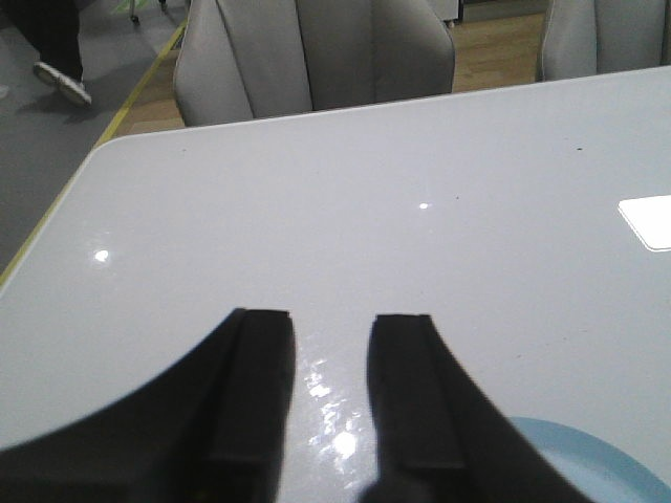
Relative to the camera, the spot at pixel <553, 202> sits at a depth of 52.4 cm.
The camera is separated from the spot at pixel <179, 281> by 49.7 cm.
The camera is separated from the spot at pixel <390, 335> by 10.7 cm.
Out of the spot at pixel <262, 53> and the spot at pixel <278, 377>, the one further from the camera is the spot at pixel <262, 53>.
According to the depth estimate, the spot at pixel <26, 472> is 6.2 cm from the camera.
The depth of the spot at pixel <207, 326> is 44.6 cm.
